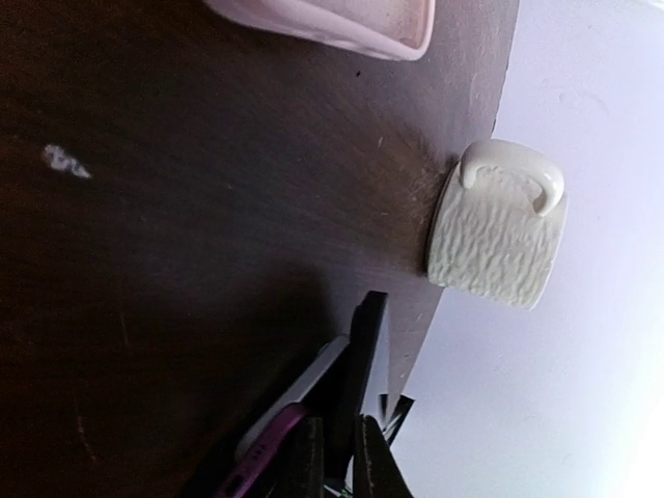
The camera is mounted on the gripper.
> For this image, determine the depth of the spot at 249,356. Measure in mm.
About 100 mm.
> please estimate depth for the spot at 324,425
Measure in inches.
About 3.6 in.
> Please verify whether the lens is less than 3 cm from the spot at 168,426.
No.
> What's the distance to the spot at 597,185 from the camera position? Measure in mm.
About 360 mm.
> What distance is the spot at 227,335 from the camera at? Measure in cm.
About 8.8 cm.
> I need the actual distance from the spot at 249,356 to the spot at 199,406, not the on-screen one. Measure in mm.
About 22 mm.
